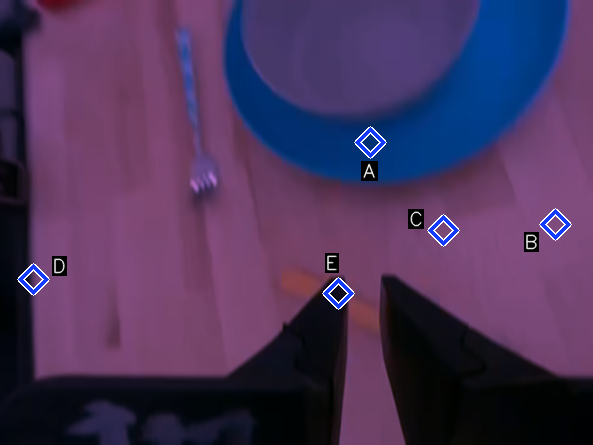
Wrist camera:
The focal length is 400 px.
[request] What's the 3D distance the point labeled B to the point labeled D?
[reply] 433 millimeters.
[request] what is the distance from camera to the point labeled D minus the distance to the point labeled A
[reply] 84 millimeters.
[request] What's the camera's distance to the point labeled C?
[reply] 276 millimeters.
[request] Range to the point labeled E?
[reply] 92 millimeters.
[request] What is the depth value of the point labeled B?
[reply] 255 millimeters.
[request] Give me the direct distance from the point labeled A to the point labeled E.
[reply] 221 millimeters.
